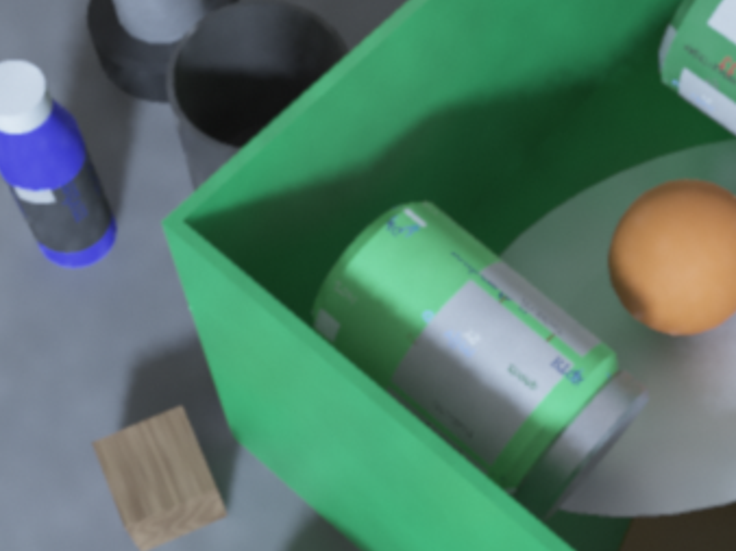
the spot at pixel <593, 279> vs the jar at <477, 356> depth delta (inches) ... 6.2
sensor-to-spot at pixel <27, 486> distance (inches) ... 25.7
depth of the block at <160, 480> (inches) ... 23.8
true distance the block at <160, 480> to the jar at <477, 356> (inches) ... 8.0
greater camera distance (the spot at pixel <190, 83>, the spot at pixel <495, 515>) ... spot at pixel <190, 83>
camera range to the spot at pixel <689, 310> (inches) ... 21.0
sensor-to-spot at pixel <351, 488> distance (inches) ... 21.7
depth at the spot at pixel <460, 1> (inches) ... 20.9
